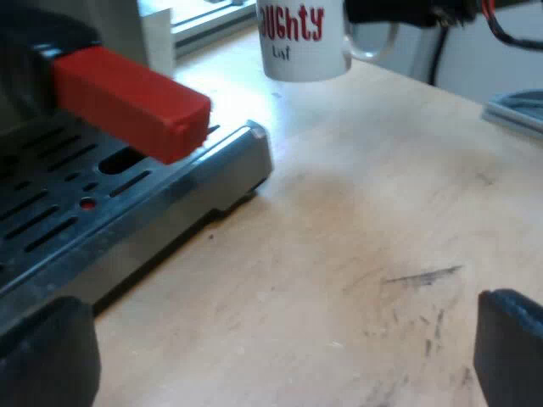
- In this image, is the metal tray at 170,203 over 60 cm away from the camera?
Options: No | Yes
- No
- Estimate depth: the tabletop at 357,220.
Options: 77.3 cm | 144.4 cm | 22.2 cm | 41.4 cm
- 41.4 cm
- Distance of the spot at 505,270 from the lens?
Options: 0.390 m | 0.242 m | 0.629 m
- 0.390 m
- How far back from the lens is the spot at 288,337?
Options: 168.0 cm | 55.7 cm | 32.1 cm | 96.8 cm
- 32.1 cm
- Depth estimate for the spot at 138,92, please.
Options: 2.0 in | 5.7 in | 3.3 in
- 5.7 in
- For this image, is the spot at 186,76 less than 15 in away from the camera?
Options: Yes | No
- No
